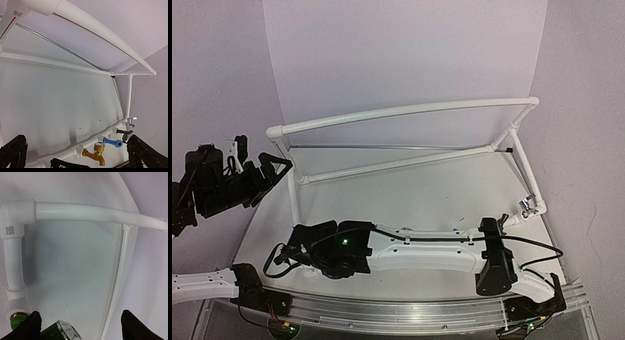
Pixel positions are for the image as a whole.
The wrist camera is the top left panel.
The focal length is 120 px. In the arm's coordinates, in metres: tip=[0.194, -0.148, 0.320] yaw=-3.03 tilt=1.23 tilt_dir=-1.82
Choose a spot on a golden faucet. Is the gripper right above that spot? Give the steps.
Golden faucet: at (95, 154)
Where the gripper would land: (3, 144)
Error right in the picture ≈ 0.280 m
Error up in the picture ≈ -0.002 m
Picture right, in the arm's axes = (cos(yaw), sin(yaw)) = (cos(-3.03), sin(-3.03)) = (-0.994, -0.111)
Picture up, in the arm's axes = (-sin(yaw), cos(yaw)) = (0.111, -0.994)
Move = error right × picture right + error up × picture up = 0.280 × (-0.994, -0.111) + (-0.002) × (0.111, -0.994) = (-0.279, -0.029) m
Goal = tip + move = (0.194, -0.148) + (-0.279, -0.029) = (-0.085, -0.177) m
Length of the move = √((-0.279)² + (-0.029)²) = 0.281 m
Lined up (within 0.02 m)? 0.281 ≥ 0.02, so no
